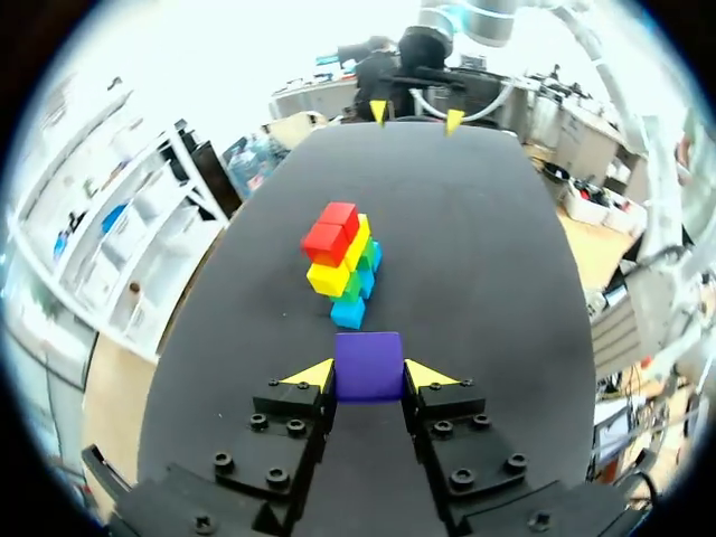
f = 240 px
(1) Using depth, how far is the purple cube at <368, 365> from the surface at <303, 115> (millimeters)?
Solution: Roughly 1678 millimeters in a straight line.
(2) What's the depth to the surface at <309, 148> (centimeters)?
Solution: 62.1 centimeters.
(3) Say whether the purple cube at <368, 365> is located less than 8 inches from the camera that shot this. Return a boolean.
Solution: true
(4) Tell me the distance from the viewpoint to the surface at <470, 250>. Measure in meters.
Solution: Looks like 0.328 meters.
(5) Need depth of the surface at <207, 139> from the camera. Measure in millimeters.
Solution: I'd estimate 1520 millimeters.
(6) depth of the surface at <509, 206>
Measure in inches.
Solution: Close to 14.6 inches.
